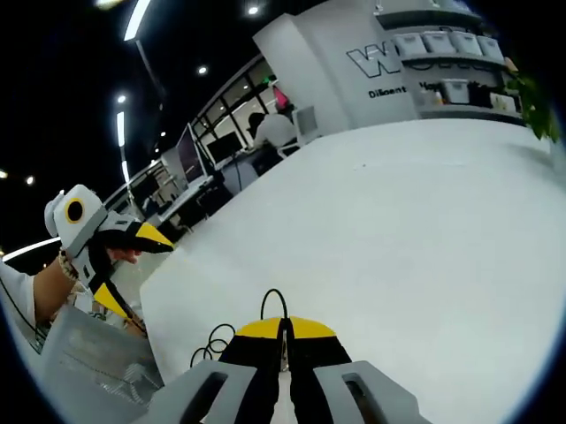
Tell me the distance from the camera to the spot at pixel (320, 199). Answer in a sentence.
In camera coordinates, the spot at pixel (320, 199) has a depth of 0.384m.

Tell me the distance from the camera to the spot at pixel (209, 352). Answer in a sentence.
In camera coordinates, the spot at pixel (209, 352) has a depth of 0.179m.

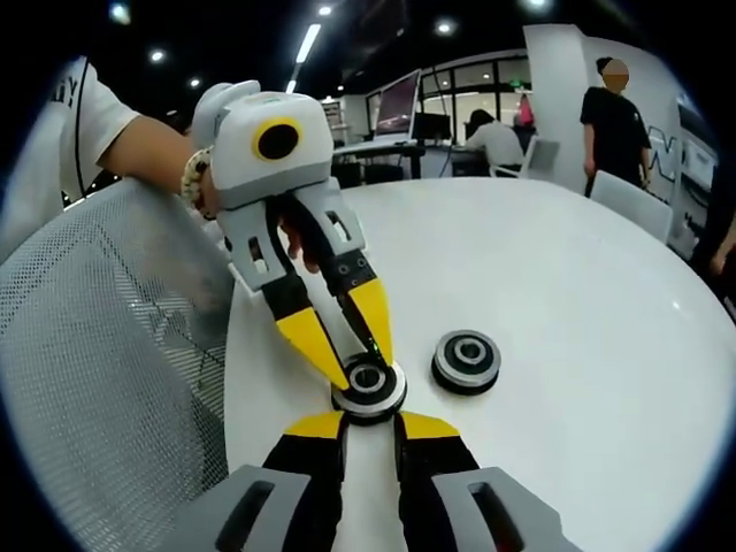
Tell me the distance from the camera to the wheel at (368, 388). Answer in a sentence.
In camera coordinates, the wheel at (368, 388) has a depth of 0.122m.

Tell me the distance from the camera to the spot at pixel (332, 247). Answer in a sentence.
In camera coordinates, the spot at pixel (332, 247) has a depth of 0.138m.

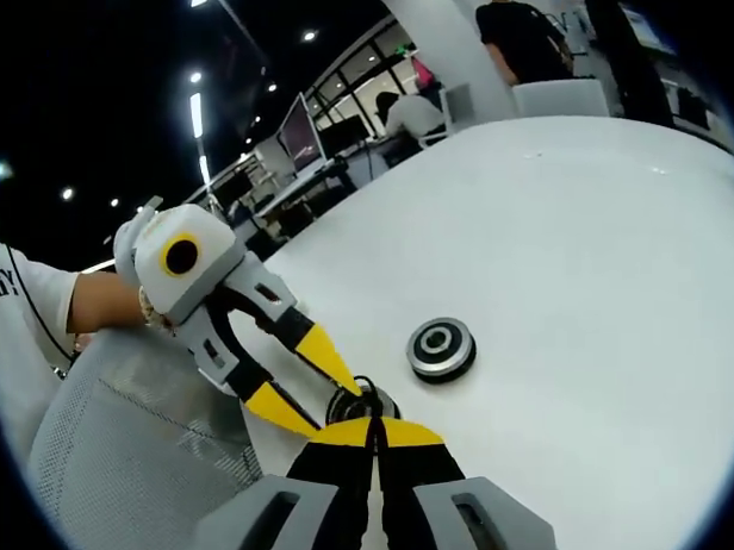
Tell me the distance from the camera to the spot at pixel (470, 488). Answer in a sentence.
In camera coordinates, the spot at pixel (470, 488) has a depth of 0.043m.

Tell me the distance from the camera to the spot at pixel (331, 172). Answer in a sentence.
In camera coordinates, the spot at pixel (331, 172) has a depth of 0.728m.

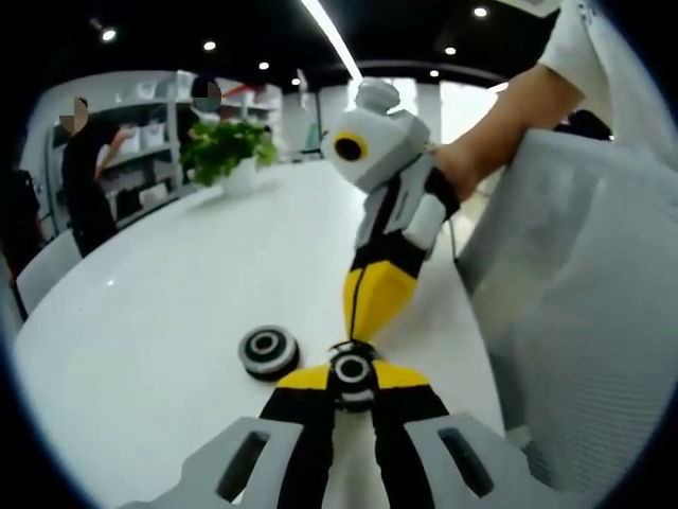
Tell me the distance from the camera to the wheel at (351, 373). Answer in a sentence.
In camera coordinates, the wheel at (351, 373) has a depth of 0.123m.

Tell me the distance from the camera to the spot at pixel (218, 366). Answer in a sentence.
In camera coordinates, the spot at pixel (218, 366) has a depth of 0.142m.

